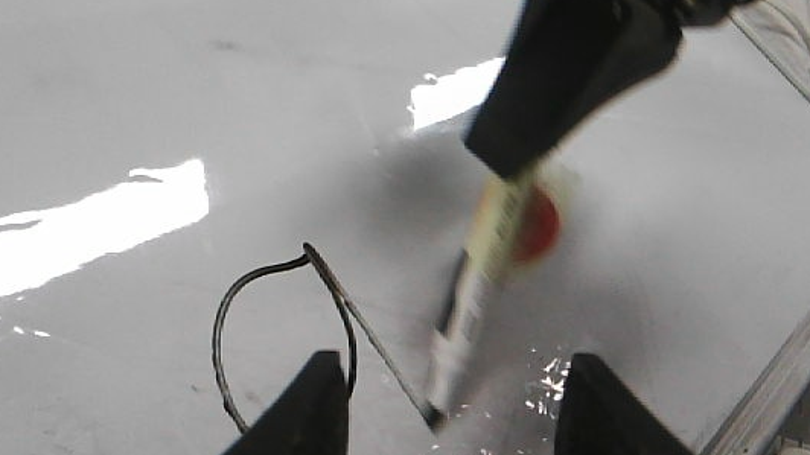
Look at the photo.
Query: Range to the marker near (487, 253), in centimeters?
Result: Approx. 26.1 centimeters
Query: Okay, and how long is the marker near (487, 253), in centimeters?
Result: Approx. 8.8 centimeters
